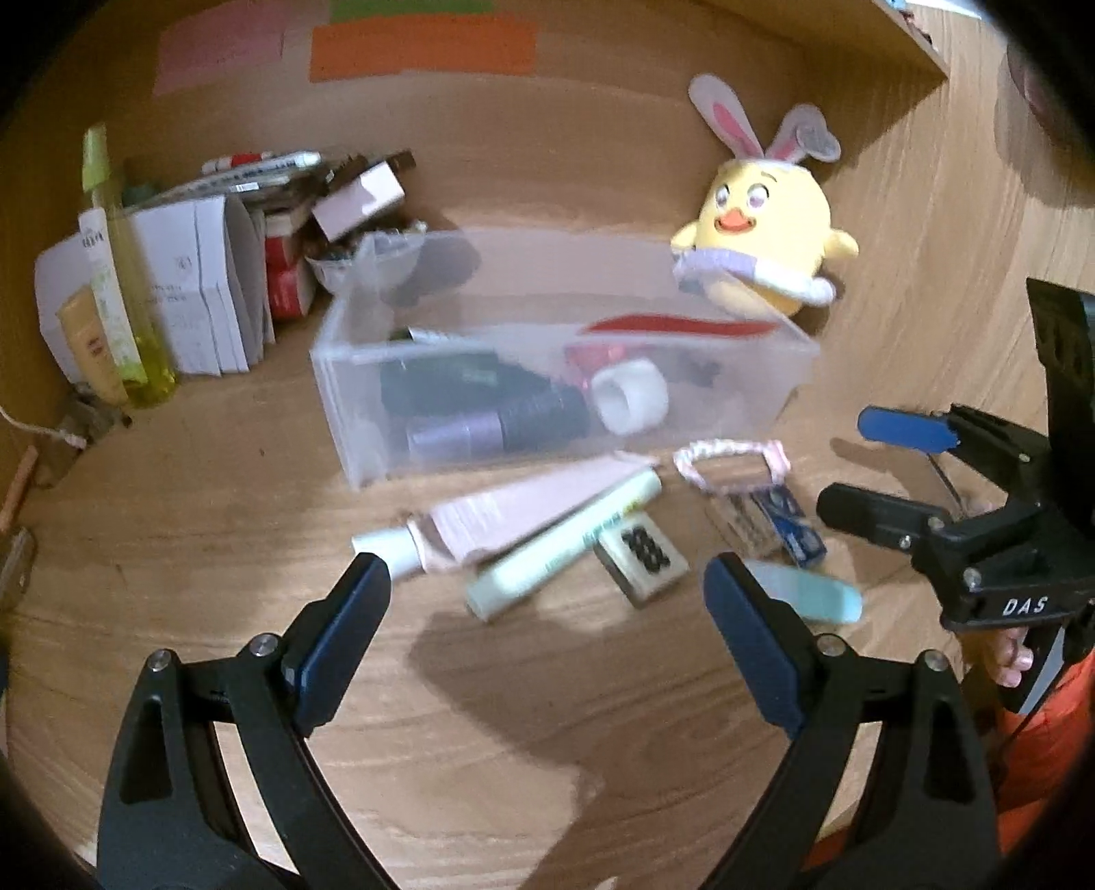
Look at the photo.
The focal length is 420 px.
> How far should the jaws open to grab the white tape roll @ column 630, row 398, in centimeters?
3.7 cm.
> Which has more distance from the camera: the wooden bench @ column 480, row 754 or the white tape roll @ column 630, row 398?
The white tape roll.
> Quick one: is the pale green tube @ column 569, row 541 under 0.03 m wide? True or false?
True.
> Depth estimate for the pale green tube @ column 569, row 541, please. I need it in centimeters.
16.8 cm.
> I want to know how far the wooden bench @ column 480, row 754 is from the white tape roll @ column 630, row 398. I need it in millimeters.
166 mm.
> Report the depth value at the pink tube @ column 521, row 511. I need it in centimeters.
17.9 cm.
